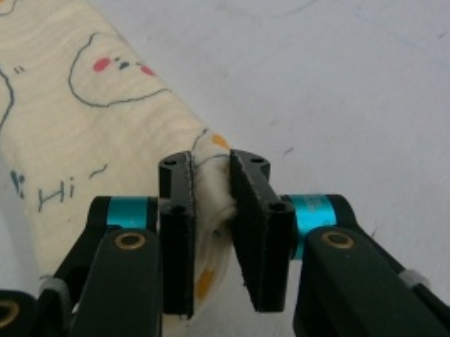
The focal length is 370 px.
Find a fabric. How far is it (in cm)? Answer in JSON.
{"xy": [88, 118], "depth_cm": 13.3}
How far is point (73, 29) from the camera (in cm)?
17.5
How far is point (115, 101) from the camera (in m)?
0.132
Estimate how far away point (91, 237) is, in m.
0.076
